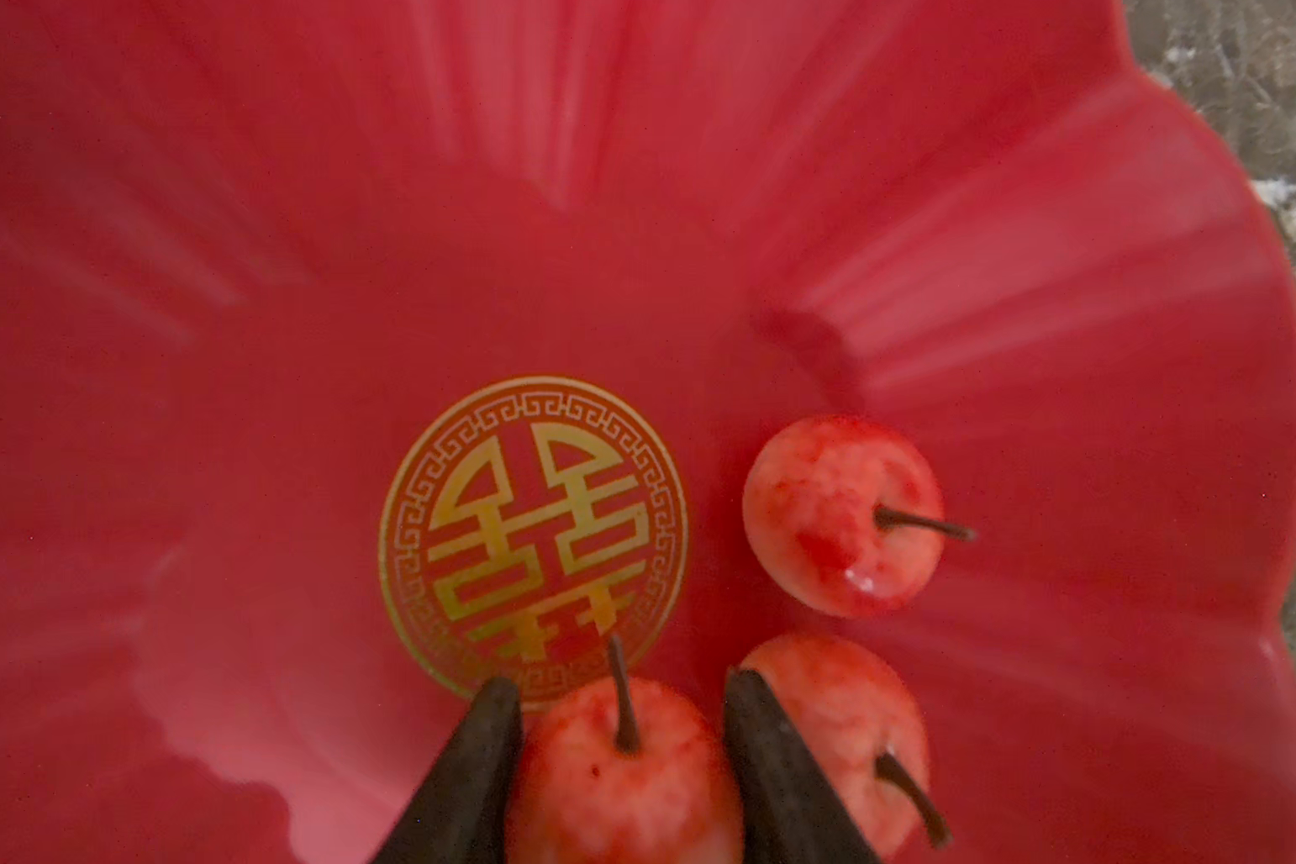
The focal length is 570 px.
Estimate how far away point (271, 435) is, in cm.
9.9
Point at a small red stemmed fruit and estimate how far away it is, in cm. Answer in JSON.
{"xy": [622, 805], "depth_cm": 7.4}
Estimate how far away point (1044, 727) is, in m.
0.107
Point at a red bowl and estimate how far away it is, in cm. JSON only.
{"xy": [269, 165], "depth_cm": 9.3}
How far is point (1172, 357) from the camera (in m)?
0.100
